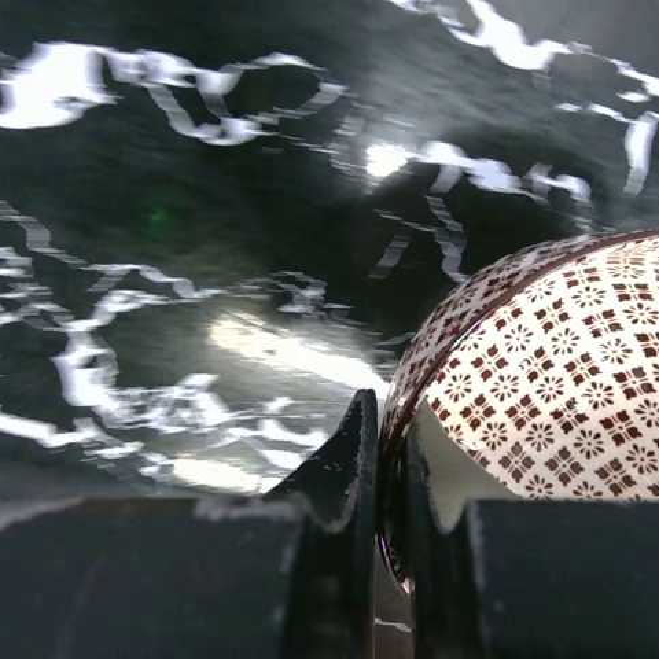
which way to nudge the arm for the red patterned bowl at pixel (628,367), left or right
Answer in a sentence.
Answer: Measured against the claw, the red patterned bowl at pixel (628,367) lies right.
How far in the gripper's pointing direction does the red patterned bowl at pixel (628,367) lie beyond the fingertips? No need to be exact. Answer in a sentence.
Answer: The approach-axis offset between the TCP and the red patterned bowl at pixel (628,367) is 0.02 m.
